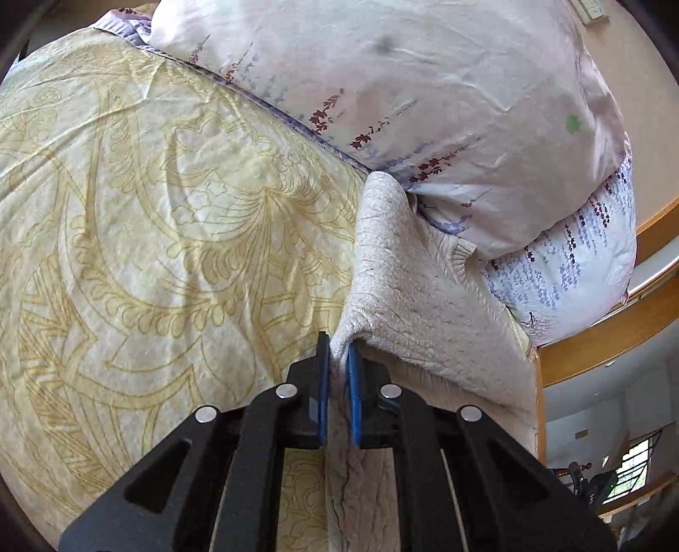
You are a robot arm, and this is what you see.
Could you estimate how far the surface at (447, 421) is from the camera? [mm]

I'd say 69 mm.

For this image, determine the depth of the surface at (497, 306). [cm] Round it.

Depth: 38 cm.

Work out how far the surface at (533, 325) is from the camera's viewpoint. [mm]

Somewhere near 433 mm.

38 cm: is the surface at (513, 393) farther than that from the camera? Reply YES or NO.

NO

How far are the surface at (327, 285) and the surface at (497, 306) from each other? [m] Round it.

I get 0.36 m.

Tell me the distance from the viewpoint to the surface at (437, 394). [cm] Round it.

Around 16 cm.

